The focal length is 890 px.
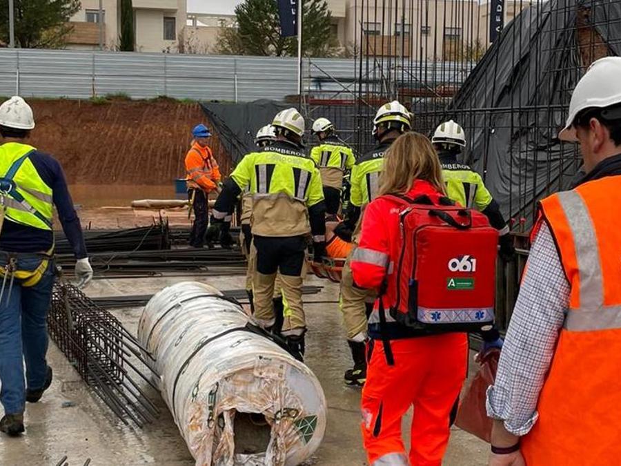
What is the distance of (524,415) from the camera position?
92.8 inches

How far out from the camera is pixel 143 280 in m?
11.7

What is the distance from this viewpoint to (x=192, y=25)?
75.3 m

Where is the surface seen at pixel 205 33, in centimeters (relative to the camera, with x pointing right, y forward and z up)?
(-865, 7316, 1641)

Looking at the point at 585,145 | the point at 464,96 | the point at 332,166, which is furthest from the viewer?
the point at 464,96

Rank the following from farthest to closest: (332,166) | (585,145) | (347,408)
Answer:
(332,166) → (347,408) → (585,145)

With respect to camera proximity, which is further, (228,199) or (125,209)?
(125,209)

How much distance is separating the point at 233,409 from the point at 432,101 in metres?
10.8

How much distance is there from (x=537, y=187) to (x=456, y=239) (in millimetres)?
8576

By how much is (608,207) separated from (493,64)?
12213mm

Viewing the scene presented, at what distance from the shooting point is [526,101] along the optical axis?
42.4 ft

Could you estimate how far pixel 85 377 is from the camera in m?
6.92

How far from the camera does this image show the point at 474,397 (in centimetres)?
336

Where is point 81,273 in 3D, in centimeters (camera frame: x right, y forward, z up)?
(-155, 604, -28)

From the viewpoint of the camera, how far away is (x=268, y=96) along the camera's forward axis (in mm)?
35534

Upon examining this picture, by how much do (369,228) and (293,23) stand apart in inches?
801

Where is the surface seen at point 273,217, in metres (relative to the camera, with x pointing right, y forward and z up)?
(-0.29, 7.02, 0.12)

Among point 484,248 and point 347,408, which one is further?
point 347,408

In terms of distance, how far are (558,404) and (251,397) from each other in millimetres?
2751

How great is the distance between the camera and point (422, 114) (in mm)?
12163

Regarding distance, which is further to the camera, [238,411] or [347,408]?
[347,408]

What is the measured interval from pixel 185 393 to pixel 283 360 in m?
0.59

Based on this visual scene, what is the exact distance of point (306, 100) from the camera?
23451 mm
